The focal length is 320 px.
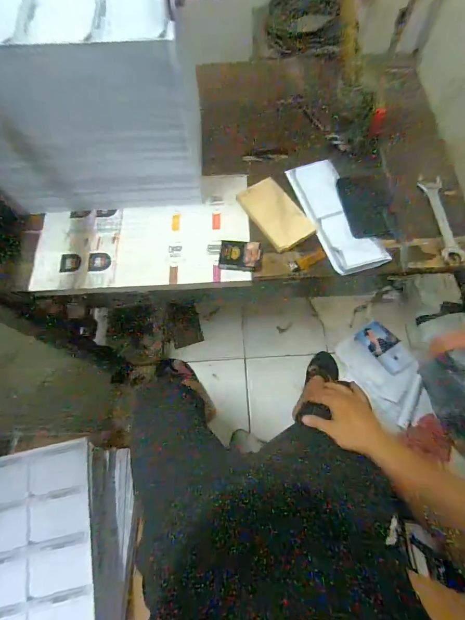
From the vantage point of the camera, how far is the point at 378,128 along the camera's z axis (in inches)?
29.86

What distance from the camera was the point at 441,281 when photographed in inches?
40.54

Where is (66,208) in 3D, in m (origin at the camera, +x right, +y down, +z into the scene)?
(-0.384, -0.236, 0.731)

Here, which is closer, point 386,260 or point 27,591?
point 386,260

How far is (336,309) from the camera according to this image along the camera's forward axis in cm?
112.3

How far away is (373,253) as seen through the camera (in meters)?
0.673

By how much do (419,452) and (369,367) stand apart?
0.964 ft

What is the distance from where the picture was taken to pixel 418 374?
1.005m

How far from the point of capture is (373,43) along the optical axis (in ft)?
4.179

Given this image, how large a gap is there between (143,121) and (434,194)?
0.670 metres

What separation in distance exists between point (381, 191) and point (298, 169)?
194 mm

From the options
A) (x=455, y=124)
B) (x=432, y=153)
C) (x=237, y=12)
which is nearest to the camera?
(x=432, y=153)

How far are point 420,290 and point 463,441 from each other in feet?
1.569

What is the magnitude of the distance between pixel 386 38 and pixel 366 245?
1.128 m

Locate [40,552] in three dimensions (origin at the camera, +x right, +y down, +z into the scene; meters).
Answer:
(-0.473, 0.595, 0.776)

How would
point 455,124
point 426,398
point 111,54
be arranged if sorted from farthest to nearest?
point 455,124 → point 426,398 → point 111,54

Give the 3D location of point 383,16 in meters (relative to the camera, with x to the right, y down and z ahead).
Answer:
(0.580, -1.128, 1.214)

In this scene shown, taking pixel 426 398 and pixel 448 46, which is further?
pixel 448 46

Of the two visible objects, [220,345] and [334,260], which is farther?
[220,345]

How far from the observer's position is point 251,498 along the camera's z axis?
53.8 centimetres

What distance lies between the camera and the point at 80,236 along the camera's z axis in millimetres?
714

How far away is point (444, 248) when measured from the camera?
2.239 feet

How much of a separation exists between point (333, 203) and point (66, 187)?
23.96 inches
